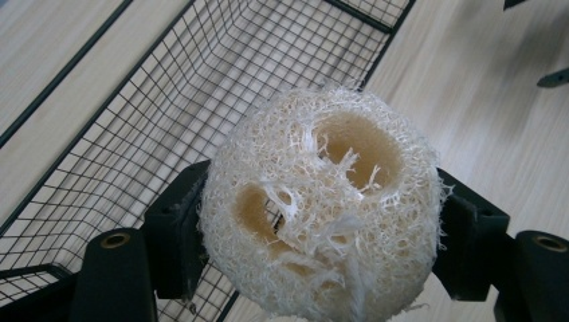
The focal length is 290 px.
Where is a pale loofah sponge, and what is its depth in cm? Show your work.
Pixel: (334, 264)
Opposite edges: (207, 184), (438, 221)
Span in the image = √((438 - 207)² + (221 - 184)²) = 234 px
Real span ≈ 5.8 cm
Depth = focal length × real span / span in the image = 290 × 5.8 / 234 = 7.2 cm
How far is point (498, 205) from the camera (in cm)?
27.2
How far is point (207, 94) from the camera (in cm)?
28.6
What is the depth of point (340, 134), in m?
0.08
